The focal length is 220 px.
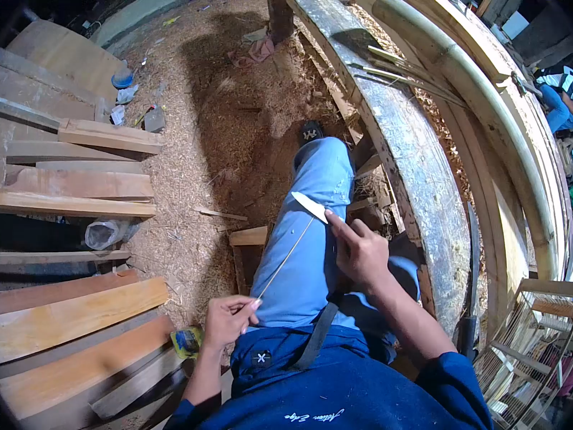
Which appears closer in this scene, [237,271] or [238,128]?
[237,271]

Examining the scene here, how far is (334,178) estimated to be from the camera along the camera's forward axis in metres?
0.40

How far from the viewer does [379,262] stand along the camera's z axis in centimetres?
35.8

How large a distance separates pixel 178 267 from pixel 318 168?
76.0cm

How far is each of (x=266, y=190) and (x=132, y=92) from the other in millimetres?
1211

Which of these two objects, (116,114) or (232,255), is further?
(116,114)

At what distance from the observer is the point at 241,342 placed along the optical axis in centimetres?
38.5

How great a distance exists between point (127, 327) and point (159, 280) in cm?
26.1

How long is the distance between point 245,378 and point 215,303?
0.16 meters

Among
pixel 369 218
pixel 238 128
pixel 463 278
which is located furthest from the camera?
pixel 238 128

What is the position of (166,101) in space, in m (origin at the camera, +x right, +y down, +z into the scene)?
(-0.690, -0.652, 1.003)

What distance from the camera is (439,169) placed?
1.121 ft

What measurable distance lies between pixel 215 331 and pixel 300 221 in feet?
0.82

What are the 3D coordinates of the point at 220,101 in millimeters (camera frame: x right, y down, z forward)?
(-339, -586, 993)

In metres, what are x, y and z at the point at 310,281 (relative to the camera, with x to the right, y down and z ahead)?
(0.043, 0.121, 0.387)

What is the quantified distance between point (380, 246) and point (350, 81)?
1.110 ft

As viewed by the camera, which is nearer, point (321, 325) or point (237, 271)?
point (321, 325)

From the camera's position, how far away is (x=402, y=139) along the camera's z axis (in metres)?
0.35

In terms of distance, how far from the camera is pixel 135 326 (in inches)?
25.75

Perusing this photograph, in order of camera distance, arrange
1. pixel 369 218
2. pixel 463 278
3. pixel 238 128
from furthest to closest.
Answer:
1. pixel 238 128
2. pixel 369 218
3. pixel 463 278

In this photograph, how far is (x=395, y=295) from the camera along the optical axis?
12.98 inches

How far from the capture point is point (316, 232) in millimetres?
393

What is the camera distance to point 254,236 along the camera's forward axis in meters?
0.72
